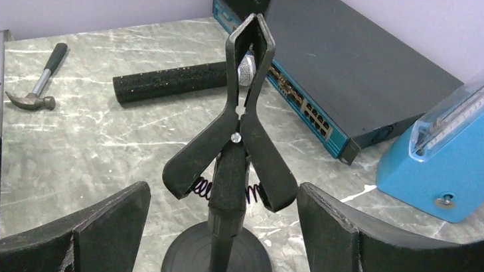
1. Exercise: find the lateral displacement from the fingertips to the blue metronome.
Right: 239 mm
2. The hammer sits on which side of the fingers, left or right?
Left
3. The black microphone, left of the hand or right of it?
Left
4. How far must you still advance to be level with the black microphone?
Around 270 mm
